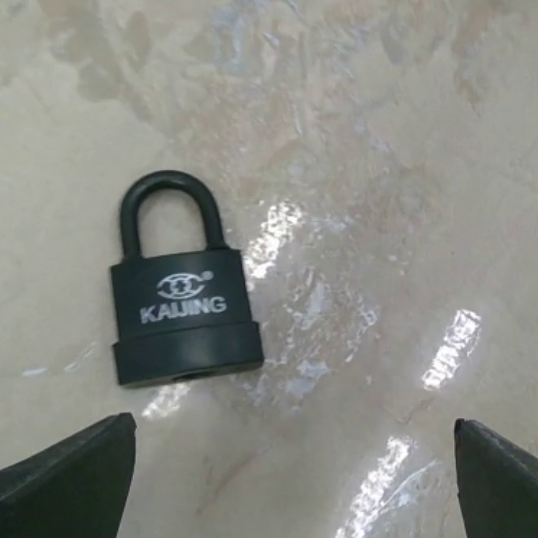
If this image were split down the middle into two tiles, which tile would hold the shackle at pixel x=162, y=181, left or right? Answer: left
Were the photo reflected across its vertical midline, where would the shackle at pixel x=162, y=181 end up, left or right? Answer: right
